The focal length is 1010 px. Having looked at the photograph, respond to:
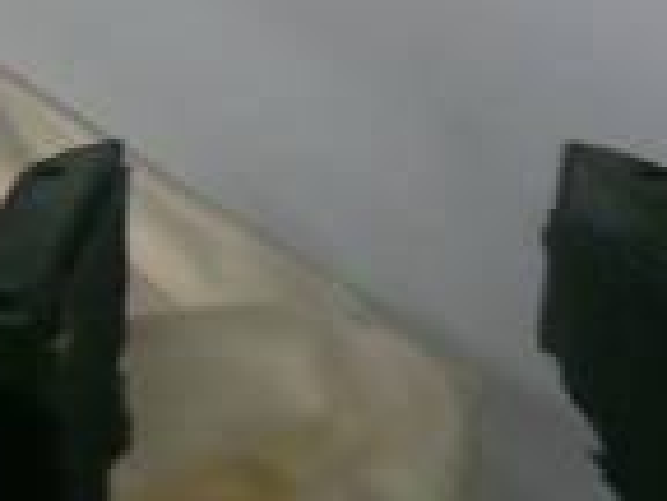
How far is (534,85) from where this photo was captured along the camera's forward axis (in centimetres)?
16.4

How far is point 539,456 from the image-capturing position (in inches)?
5.54

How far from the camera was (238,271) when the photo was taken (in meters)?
0.150

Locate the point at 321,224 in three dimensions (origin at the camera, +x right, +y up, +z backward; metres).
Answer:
(-0.002, 0.004, -0.154)

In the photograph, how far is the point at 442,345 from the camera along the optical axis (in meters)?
0.147

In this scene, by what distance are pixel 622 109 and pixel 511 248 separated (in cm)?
3.1

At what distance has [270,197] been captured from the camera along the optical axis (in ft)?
0.513

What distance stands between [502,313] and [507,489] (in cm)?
2.5

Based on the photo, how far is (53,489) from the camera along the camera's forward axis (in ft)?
0.242

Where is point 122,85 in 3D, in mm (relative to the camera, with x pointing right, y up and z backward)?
(-35, 27, -164)

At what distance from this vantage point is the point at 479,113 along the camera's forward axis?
16.2cm

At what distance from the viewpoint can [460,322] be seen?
148 mm

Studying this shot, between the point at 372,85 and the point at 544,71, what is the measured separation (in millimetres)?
28

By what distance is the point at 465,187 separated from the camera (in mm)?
157

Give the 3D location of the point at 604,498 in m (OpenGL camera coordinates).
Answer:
(0.035, -0.032, -0.139)
